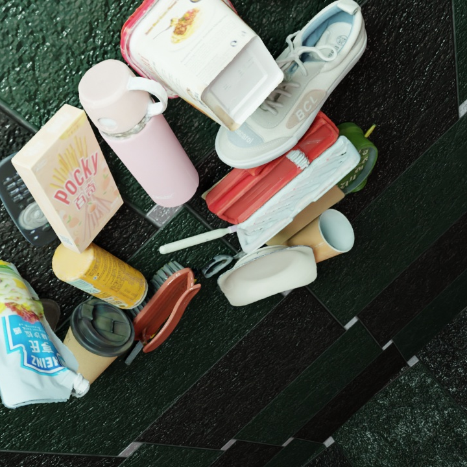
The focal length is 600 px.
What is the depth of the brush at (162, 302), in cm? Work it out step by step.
Opposite edges: (193, 272), (142, 351)
Actual size across the line of sight ~ 14.3 cm
Apparent size = sqrt((193 - 142)**2 + (351 - 272)**2) = 94 px
Depth = focal length * actual size / apparent size = 600 * 14.3 / 94 = 91.3 cm
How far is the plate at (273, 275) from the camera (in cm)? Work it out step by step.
Opposite edges: (219, 287), (314, 256)
Actual size across the line of sight ~ 16.8 cm
Apparent size = sqrt((314 - 219)**2 + (287 - 256)**2) = 100 px
Depth = focal length * actual size / apparent size = 600 * 16.8 / 100 = 100.8 cm
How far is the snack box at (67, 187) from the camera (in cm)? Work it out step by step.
Opposite edges: (41, 127), (103, 227)
Actual size across the line of sight ~ 12.5 cm
Apparent size = sqrt((103 - 41)**2 + (227 - 127)**2) = 118 px
Depth = focal length * actual size / apparent size = 600 * 12.5 / 118 = 63.6 cm
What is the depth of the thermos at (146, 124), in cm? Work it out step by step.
Opposite edges: (98, 63), (190, 199)
Actual size across the line of sight ~ 17.7 cm
Apparent size = sqrt((190 - 98)**2 + (199 - 63)**2) = 164 px
Depth = focal length * actual size / apparent size = 600 * 17.7 / 164 = 64.8 cm
